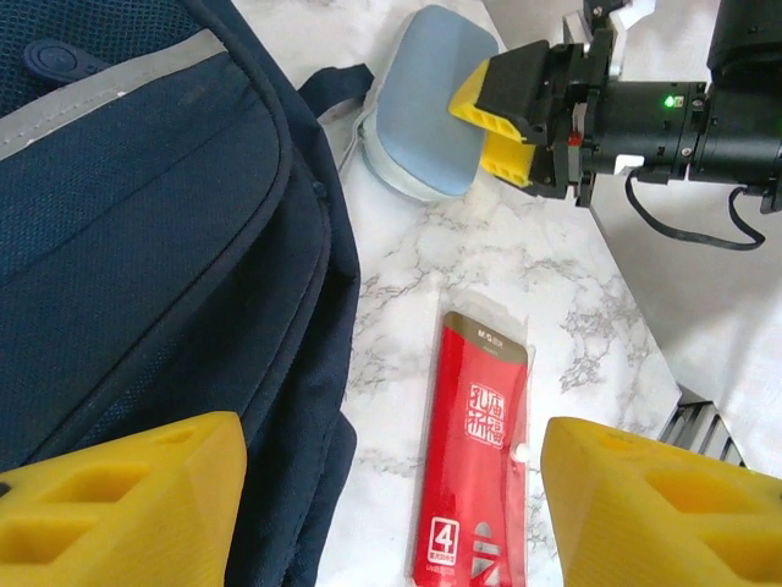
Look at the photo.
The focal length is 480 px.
Prompt: Give the sideways, vertical and forward/back distances from the fingertips to the strap seen at (332, 86). Answer in centimeters.
Response: 4.1 to the left, then 3.7 up, then 25.9 forward

Prompt: Give the sideways, vertical and forward/back distances from the fingertips to the red packet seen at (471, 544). Answer in centimeters.
Response: 4.3 to the right, then 18.2 down, then 9.5 forward

